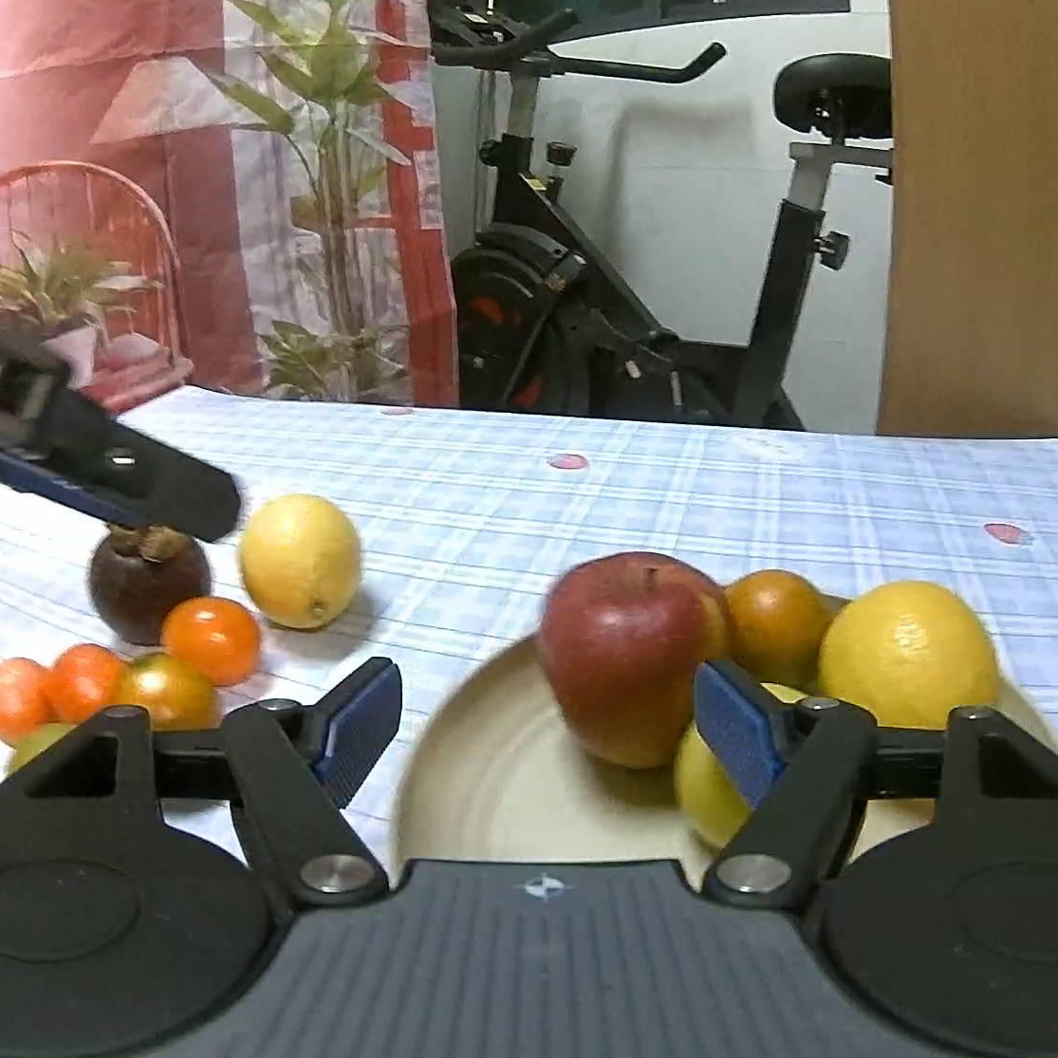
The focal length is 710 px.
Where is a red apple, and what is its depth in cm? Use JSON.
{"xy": [621, 653], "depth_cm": 19.0}
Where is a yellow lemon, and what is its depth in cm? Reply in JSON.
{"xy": [906, 658], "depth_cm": 17.8}
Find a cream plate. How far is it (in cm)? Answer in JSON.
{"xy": [493, 781], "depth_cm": 21.2}
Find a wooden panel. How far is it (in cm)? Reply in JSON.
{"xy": [1053, 155], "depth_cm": 39.1}
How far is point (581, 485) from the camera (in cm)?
42.0
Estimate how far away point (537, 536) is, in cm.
36.7
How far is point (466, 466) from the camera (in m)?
0.455
